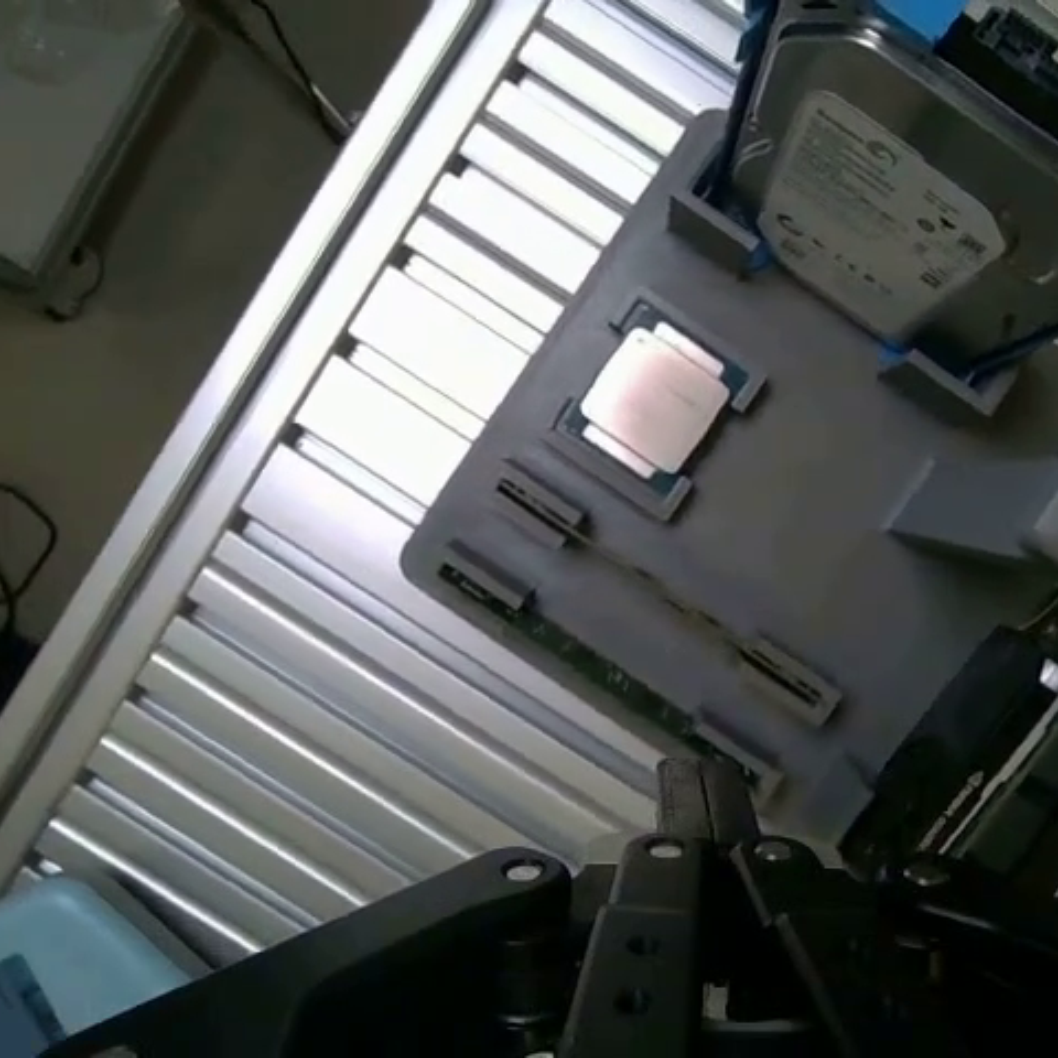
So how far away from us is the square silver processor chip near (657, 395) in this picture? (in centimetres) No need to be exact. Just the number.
30
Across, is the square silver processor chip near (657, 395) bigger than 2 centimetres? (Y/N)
Y
